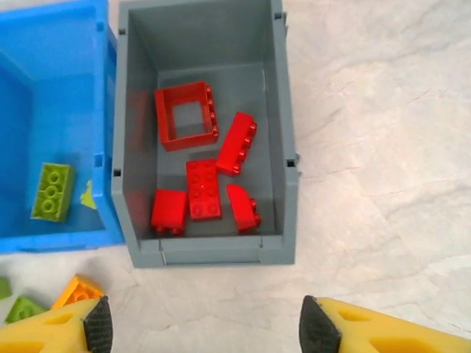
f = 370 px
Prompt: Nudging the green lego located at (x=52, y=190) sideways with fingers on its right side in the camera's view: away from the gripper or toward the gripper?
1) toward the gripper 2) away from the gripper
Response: 2

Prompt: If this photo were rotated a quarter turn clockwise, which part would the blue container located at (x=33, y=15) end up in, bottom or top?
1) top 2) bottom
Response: 1

